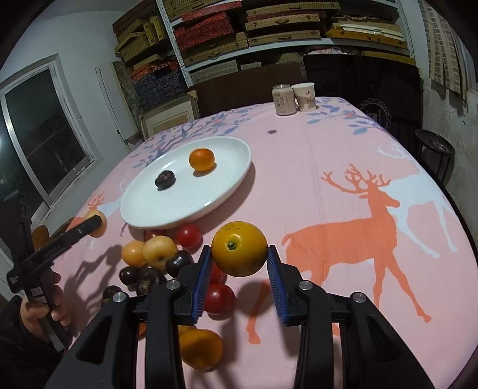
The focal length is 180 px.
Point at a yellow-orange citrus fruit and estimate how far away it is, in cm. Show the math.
Position in the image: (239, 247)
Edges: (211, 249), (267, 249)
Apparent size = 267 − 211 = 56 px
True size ≈ 3.6 cm
Distance = focal length × true size / apparent size = 180 × 3.6 / 56 = 11.6 cm
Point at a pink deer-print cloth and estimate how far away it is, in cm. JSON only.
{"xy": [343, 179], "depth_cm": 23.3}
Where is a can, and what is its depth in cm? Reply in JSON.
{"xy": [283, 99], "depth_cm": 45.9}
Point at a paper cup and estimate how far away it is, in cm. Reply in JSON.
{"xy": [306, 96], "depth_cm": 44.5}
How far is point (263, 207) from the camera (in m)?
0.24
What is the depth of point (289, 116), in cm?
48.4
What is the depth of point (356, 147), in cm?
27.5
